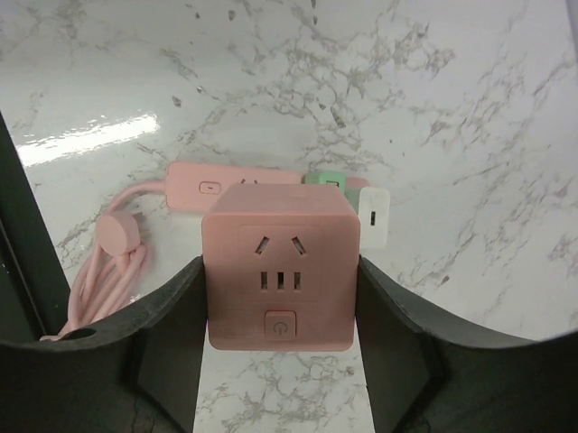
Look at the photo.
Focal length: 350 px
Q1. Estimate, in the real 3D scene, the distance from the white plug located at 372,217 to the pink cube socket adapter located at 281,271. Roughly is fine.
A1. roughly 8 inches

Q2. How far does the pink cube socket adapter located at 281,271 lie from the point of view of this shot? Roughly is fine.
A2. Roughly 5 inches.

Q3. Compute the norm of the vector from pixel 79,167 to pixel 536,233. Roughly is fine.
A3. About 22 inches.

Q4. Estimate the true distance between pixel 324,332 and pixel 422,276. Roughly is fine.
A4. Somewhere around 13 inches.

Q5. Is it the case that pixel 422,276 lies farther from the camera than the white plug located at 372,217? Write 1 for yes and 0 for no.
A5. 1

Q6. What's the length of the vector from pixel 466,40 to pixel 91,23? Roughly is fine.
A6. 17 inches or so.

